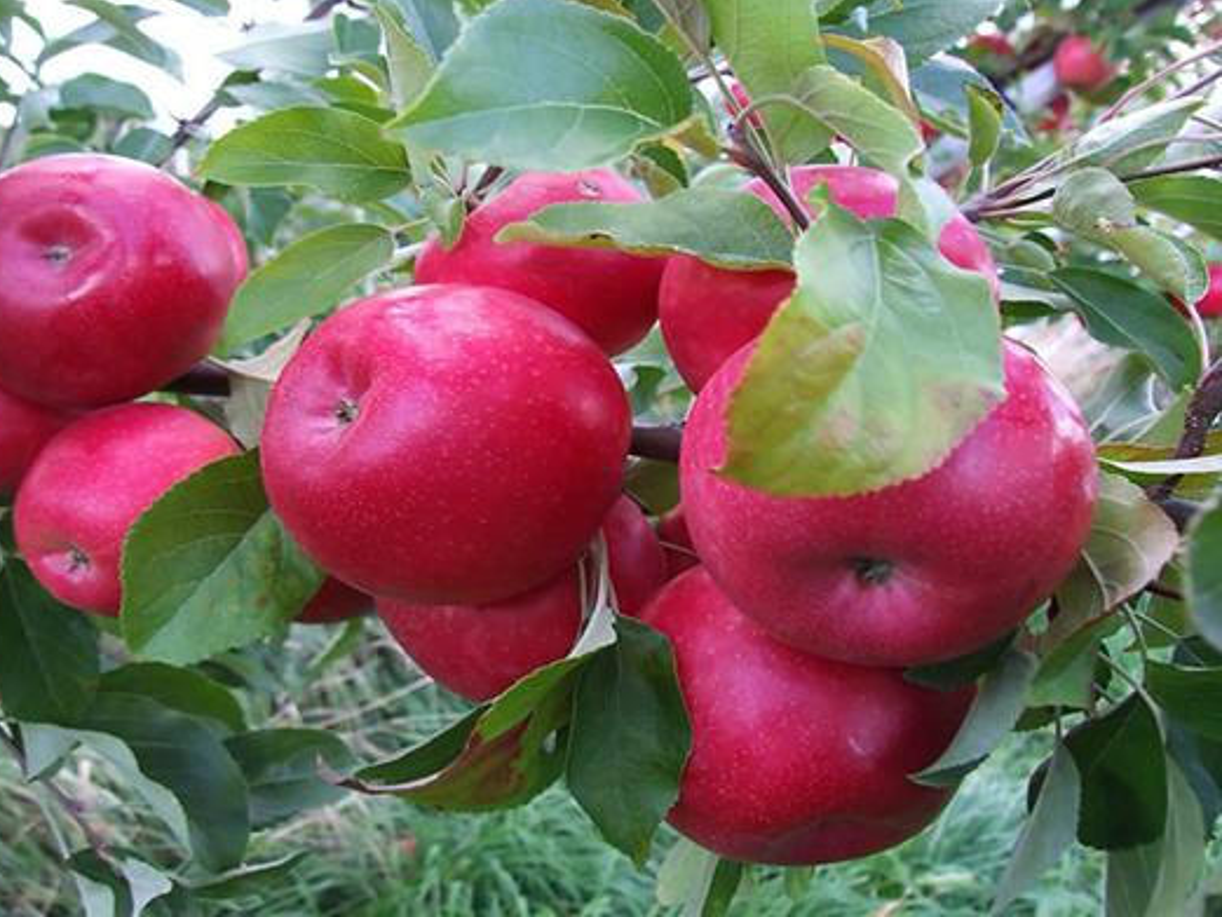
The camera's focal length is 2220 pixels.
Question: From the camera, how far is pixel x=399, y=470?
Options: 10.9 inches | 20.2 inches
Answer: 20.2 inches

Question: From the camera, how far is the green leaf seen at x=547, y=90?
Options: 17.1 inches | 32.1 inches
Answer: 17.1 inches

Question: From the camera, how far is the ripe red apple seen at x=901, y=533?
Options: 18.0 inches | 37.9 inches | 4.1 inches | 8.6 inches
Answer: 18.0 inches

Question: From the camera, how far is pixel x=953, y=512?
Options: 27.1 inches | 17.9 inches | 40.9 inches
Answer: 17.9 inches

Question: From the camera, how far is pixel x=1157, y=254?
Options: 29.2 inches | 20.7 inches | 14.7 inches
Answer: 20.7 inches

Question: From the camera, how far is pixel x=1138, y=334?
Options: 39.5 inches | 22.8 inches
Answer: 22.8 inches

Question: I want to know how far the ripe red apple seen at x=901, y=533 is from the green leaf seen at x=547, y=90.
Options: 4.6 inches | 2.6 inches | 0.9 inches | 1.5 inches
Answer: 4.6 inches

